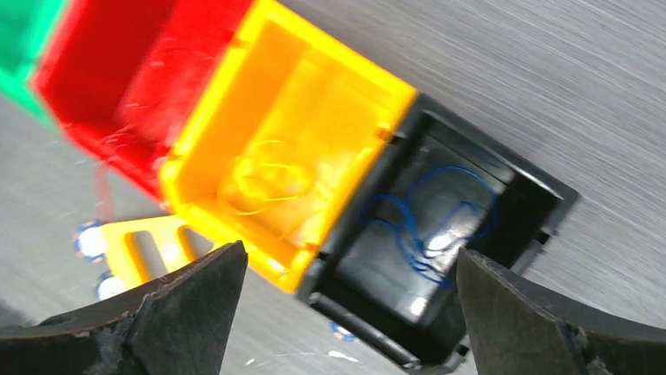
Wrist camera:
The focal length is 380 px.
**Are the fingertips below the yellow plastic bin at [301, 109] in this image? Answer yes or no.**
Yes.

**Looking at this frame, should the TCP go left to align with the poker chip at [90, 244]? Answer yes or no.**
Yes.

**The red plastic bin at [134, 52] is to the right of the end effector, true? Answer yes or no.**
No.

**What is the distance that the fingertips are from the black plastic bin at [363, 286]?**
18.9 cm.

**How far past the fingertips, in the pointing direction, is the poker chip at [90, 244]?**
12.4 cm.

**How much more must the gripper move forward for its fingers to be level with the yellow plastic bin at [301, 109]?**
19.2 cm.

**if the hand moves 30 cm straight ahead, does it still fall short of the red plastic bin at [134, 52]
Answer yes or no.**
No.

